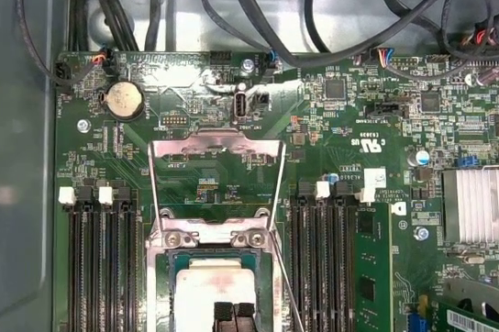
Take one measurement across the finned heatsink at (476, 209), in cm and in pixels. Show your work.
Real size ≈ 4.1 cm
Edge pixels: (476, 170), (476, 242)
Apparent size = 242 - 170 = 72 px
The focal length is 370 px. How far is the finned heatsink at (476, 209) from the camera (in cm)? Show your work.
Distance = focal length * real size / apparent size = 370 * 4.1 / 72 = 21.1 cm
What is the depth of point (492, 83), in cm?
21.8
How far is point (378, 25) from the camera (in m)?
0.23
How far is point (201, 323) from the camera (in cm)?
19.2
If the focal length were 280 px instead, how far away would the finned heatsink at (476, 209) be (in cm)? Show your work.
Distance = focal length * real size / apparent size = 280 * 4.1 / 72 = 15.9 cm
